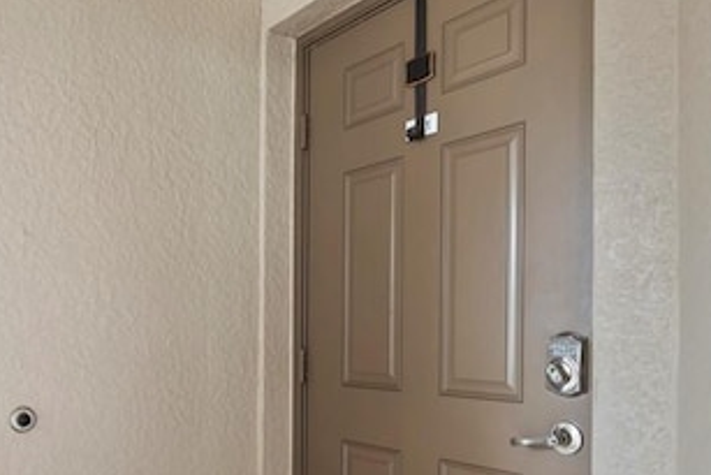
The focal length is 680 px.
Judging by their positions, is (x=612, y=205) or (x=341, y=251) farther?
(x=341, y=251)

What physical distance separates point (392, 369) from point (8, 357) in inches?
40.4

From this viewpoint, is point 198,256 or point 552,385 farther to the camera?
point 198,256

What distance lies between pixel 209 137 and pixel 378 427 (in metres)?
0.98

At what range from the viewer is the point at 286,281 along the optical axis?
2.21 m

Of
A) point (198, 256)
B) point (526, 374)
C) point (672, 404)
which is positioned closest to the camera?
point (672, 404)

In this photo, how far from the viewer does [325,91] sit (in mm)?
2225

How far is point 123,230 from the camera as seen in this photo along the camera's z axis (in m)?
1.82

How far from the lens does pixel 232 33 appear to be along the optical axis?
2155 millimetres

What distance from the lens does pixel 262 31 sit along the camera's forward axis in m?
2.23

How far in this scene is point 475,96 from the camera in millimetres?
1825

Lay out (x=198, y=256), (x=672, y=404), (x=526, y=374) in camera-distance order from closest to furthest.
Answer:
1. (x=672, y=404)
2. (x=526, y=374)
3. (x=198, y=256)

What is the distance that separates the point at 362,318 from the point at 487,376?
1.44 ft

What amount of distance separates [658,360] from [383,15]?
1208 mm

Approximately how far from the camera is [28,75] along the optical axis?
1.69 meters

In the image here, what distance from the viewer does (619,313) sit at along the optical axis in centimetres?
141

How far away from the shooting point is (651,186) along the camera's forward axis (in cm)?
142

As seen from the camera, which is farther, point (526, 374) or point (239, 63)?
point (239, 63)

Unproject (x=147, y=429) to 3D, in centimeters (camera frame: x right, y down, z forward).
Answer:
(-58, 54, 181)

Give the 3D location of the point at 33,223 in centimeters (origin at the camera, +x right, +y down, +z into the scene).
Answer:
(-82, -4, 165)

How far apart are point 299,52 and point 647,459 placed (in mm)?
1579

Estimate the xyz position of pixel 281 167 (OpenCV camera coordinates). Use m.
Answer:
(-0.25, -0.22, 2.23)

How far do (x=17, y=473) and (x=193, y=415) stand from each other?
53cm
